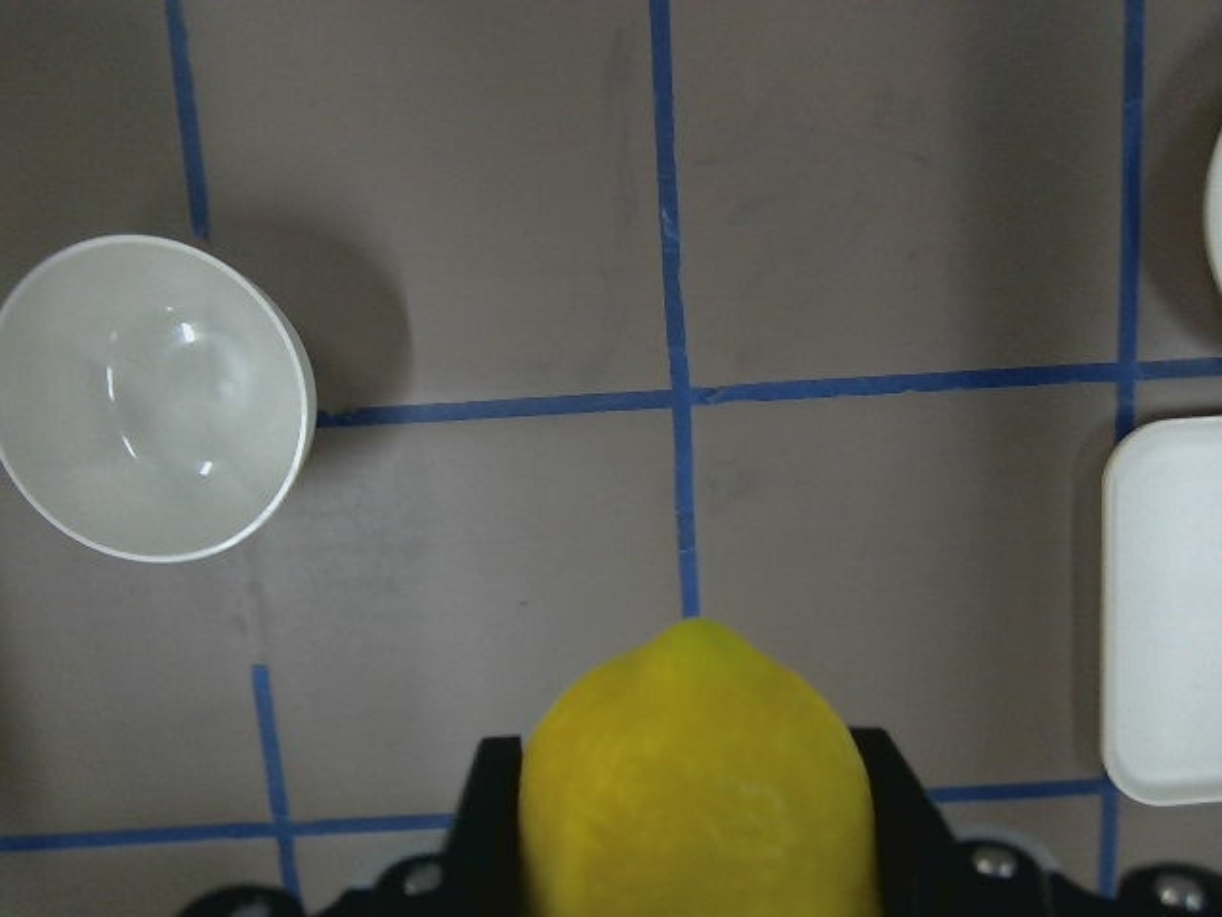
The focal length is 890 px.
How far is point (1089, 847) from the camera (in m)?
0.519
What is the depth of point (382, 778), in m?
0.515
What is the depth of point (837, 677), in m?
0.502
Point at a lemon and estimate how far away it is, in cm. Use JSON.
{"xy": [697, 788], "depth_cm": 12.2}
